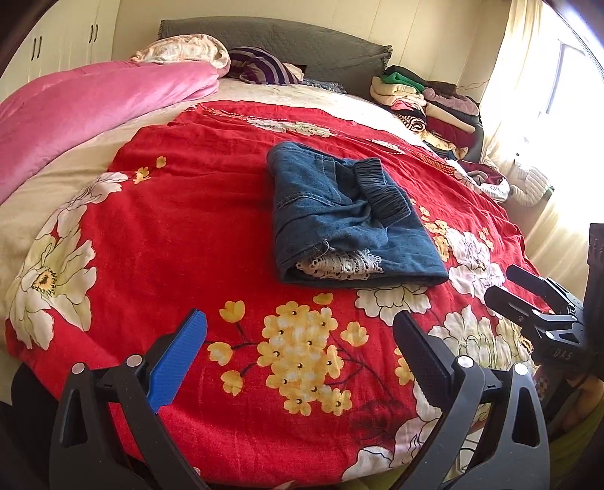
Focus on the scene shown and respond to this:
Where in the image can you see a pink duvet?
(87, 109)

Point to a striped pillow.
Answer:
(261,70)

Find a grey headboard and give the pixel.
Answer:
(302, 42)

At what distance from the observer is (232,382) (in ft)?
0.42

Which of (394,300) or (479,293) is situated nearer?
(394,300)

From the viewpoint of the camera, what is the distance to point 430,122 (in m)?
1.41

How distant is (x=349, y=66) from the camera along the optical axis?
5.020 feet

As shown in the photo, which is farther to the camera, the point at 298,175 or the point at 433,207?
the point at 433,207

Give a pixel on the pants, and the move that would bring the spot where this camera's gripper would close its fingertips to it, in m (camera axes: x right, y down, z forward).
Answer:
(345, 215), offset (0.038, -0.062, 0.055)

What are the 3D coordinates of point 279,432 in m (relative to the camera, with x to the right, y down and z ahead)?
(-0.013, 0.120, 0.116)

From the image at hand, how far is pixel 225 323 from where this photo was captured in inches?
6.01

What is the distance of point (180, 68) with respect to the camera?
0.54 m

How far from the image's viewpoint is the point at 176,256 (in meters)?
0.17

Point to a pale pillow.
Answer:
[185, 49]

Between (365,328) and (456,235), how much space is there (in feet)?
0.77

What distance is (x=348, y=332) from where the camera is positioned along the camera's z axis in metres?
0.17

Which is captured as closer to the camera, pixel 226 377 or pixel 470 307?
pixel 226 377

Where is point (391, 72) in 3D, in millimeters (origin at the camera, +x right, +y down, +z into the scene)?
(742, -1433, 1365)

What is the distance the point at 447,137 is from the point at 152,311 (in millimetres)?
2039

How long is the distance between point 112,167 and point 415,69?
8.788ft

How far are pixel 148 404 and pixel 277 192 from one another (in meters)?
0.18

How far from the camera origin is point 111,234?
16.3cm

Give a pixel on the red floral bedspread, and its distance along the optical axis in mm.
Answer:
(181,234), 191 mm
